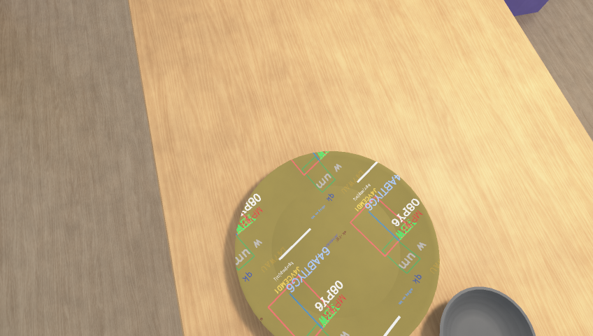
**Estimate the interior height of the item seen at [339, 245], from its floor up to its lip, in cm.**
1.4

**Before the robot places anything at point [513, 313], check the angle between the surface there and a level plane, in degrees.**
58

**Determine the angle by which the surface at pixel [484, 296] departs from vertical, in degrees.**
35

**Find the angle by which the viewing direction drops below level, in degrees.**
67

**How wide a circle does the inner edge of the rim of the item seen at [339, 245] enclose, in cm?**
22.6

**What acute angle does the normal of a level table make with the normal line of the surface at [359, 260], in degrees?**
0

